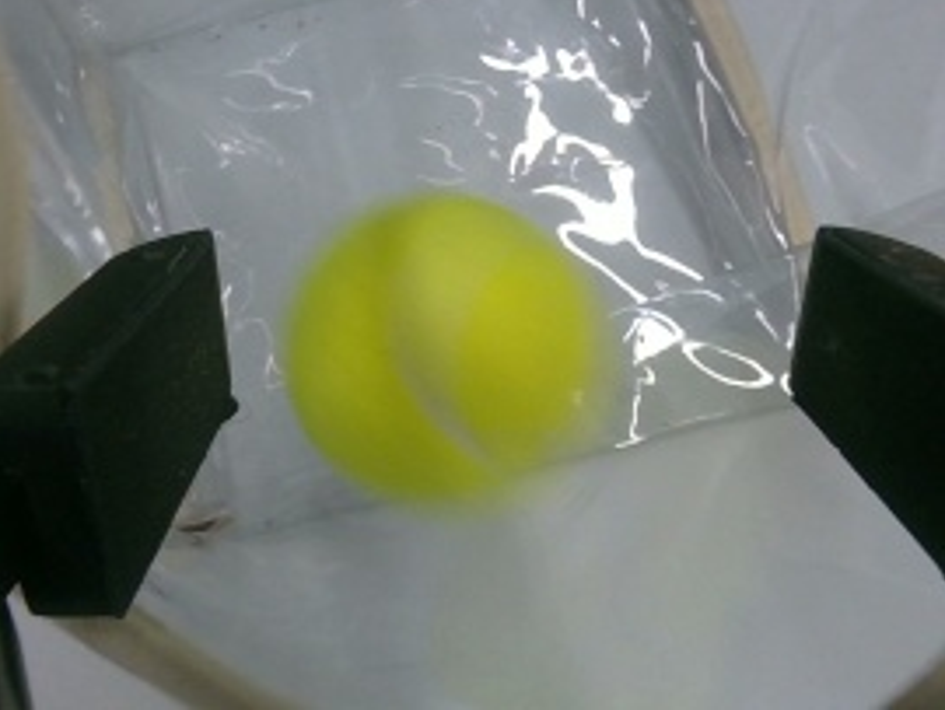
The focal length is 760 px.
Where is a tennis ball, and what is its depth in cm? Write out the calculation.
Position in the image: (446, 351)
Opposite edges: (299, 419), (584, 277)
Span in the image = √((584 − 299)² + (419 − 277)²) = 318 px
Physical span ≈ 11.5 cm
Depth = focal length × physical span ÷ span in the image = 760 × 11.5 ÷ 318 = 27.5 cm
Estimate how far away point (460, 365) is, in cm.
27.5
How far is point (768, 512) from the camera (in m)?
0.26
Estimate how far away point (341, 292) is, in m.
0.28
